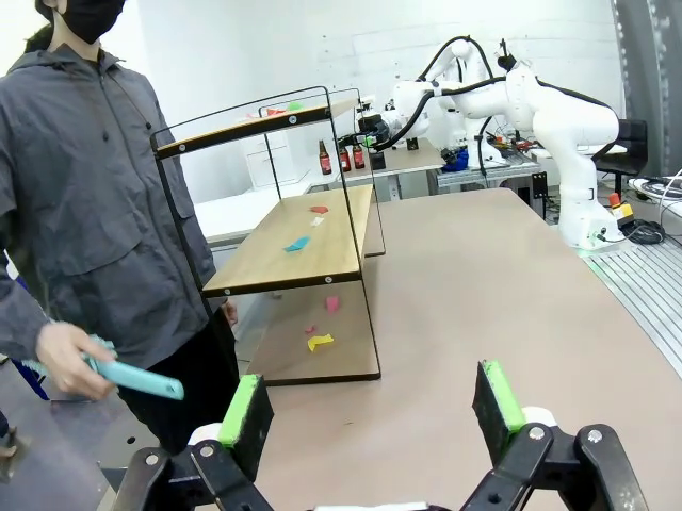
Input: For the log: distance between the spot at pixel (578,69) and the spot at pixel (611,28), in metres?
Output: 0.605 metres
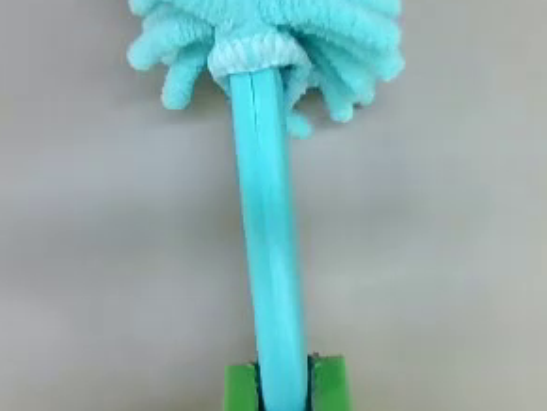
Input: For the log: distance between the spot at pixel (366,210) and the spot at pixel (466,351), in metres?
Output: 0.051 metres
